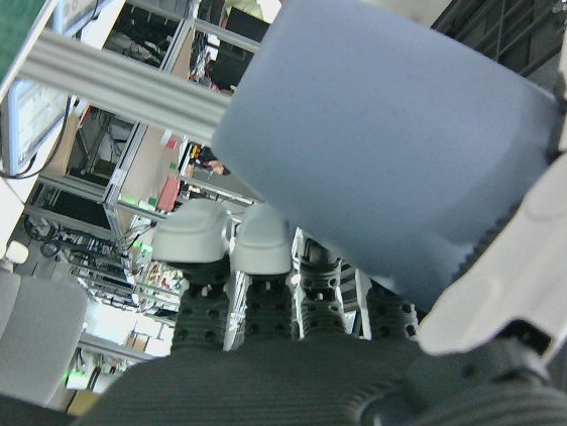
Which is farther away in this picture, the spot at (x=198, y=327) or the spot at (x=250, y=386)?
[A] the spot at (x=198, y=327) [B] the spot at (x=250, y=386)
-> A
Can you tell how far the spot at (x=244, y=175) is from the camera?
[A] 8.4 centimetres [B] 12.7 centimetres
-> B
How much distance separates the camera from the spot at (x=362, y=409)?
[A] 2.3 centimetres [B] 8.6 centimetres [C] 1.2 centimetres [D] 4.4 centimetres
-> B
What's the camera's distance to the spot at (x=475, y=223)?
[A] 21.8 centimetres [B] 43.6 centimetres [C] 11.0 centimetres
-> C
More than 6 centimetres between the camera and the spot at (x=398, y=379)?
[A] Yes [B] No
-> A
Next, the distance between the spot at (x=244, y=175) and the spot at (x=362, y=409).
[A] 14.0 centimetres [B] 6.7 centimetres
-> B
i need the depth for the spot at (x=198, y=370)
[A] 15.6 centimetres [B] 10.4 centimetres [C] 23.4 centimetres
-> B
